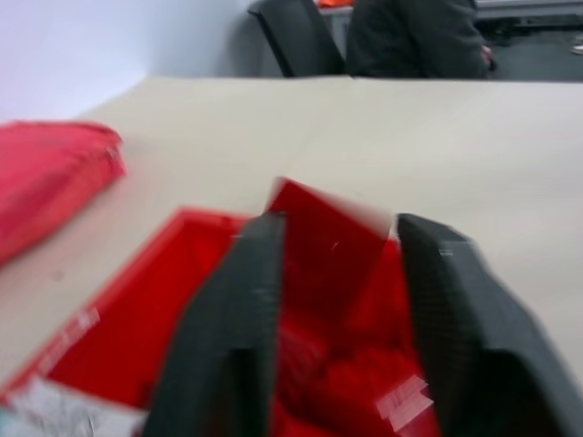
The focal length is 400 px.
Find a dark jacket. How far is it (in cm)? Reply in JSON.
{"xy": [417, 15], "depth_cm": 80.8}
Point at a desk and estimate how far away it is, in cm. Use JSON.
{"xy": [559, 0], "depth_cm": 102.9}
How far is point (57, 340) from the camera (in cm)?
17.3
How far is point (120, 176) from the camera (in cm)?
45.7
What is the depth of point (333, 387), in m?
0.165
